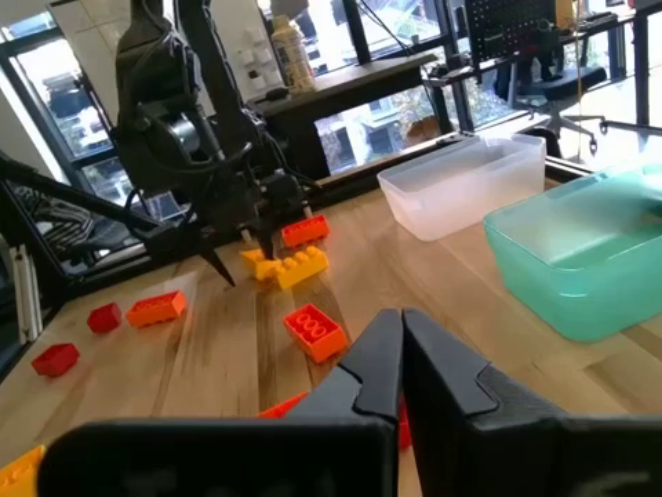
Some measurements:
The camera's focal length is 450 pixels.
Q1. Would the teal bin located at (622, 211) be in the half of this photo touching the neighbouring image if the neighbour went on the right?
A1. yes

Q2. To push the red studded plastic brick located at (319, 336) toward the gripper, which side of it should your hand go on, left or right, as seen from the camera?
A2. left

